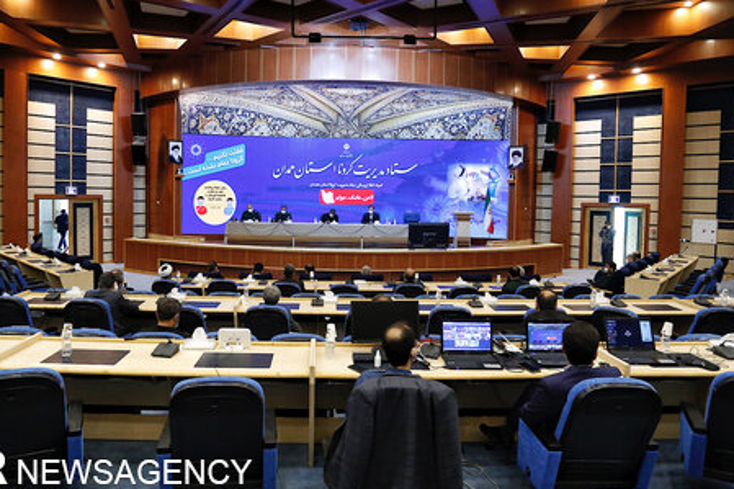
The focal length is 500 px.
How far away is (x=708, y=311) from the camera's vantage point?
514 cm

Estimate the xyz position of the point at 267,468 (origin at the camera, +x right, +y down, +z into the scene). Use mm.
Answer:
(-508, 1123, 2546)

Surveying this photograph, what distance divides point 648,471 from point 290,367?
2.05 m

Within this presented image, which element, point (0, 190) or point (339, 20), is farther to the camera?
point (0, 190)

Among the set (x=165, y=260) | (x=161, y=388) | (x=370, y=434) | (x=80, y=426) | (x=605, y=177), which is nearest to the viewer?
(x=370, y=434)

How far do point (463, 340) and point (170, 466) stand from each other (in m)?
2.13

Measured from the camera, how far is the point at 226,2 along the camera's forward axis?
8.26m

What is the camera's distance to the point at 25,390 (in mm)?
2388

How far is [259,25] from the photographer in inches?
407

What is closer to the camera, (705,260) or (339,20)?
(339,20)

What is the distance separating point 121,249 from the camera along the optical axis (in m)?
13.2

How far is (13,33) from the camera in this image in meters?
10.6

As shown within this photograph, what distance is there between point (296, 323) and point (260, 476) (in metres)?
2.63

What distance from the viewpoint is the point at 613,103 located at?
550 inches

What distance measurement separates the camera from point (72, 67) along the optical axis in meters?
12.1

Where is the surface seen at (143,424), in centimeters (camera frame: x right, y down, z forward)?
(-163, 130, 359)

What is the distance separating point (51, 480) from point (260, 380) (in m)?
1.30

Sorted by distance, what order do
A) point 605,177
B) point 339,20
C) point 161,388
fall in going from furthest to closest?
point 605,177 → point 339,20 → point 161,388

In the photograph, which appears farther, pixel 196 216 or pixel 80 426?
pixel 196 216

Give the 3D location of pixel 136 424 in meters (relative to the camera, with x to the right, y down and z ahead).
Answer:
(-1.68, 1.30, 3.58)

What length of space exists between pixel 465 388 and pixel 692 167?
12176mm

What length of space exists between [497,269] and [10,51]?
12522 millimetres

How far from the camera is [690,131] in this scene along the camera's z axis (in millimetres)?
13012
